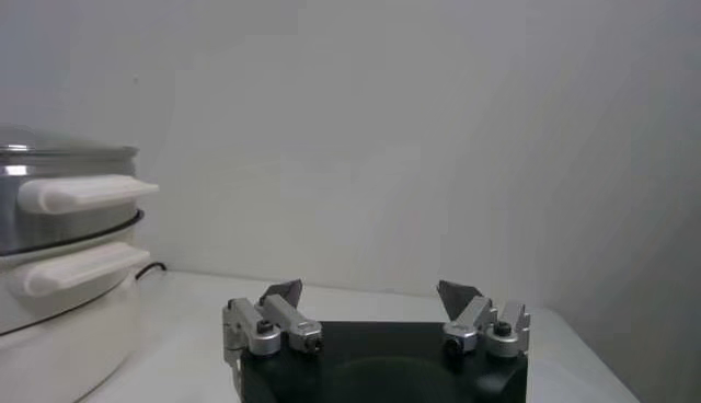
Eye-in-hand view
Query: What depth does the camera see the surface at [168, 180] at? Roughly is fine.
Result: It's about 62 cm away.
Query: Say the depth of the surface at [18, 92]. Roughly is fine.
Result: 63 cm.
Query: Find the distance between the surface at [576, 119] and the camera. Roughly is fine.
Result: 51 cm, roughly.
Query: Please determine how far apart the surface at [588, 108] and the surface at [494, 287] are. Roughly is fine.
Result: Estimated: 30 cm.
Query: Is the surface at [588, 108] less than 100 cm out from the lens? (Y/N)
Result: Y
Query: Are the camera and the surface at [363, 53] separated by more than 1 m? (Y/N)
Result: N
